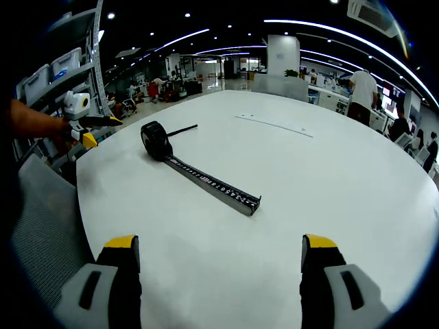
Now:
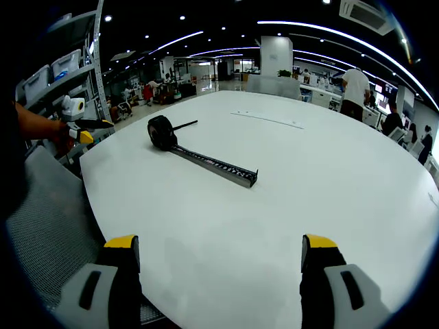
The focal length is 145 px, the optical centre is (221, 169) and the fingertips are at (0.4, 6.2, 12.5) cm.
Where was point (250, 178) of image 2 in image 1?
[251, 206]
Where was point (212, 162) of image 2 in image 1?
[209, 181]
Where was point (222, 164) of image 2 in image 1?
[220, 184]
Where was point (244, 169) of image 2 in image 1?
[245, 193]
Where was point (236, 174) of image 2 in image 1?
[236, 198]
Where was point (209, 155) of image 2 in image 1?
[206, 169]
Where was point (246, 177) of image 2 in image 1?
[247, 204]
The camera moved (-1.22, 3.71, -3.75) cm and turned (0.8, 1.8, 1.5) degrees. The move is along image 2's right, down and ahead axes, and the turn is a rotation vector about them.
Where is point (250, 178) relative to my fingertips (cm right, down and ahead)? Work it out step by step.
In image 1: (251, 206)
Lens distortion: small
Without the rotation = (251, 206) rotated by (-0.8, -1.8, -1.5) degrees = (247, 207)
Shift in y = 207 − 178 = 29 px
Pixels from centre = 207 − 169 = 38 px
Depth = (focal length × move down − pixels from centre × move ahead) ÷ shift = (145 × 3.71 − 38 × (-3.75)) ÷ 29 = (537.95 − (-142.5)) ÷ 29 = 680.45 ÷ 29 = 23.5 cm
Right of the camera = (x − centre x) × depth ÷ focal length = (250 − 221) × 23.5 ÷ 145 = 4.7 cm
Down from the camera = (y − centre y) × depth ÷ focal length = (178 − 169) × 23.5 ÷ 145 = 1.5 cm
Offset = (right, down, depth) − fingertips = (4.7, 1.5, 23.5) − (0.4, 6.2, 12.5) = (4.3, -4.7, 11.0) cm
Between the fingers? no
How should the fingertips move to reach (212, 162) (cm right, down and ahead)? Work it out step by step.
In image 1: (209, 181)
Lens distortion: small
Without the rotation = (209, 181) rotated by (-0.8, -1.8, -1.5) degrees = (205, 183)
Shift in y = 183 − 162 = 21 px
Pixels from centre = 183 − 169 = 14 px
Depth = (focal length × move down − pixels from centre × move ahead) ÷ shift = (145 × 3.71 − 14 × (-3.75)) ÷ 21 = (537.95 − (-52.5)) ÷ 21 = 590.45 ÷ 21 = 28.1 cm
Right of the camera ≈ -1.6 cm
Down from the camera ≈ -1.3 cm
Offset = (right, down, depth) − fingertips = (-1.6, -1.3, 28.1) − (0.4, 6.2, 12.5) = (-2.0, -7.5, 15.6) cm
Between the fingers? no
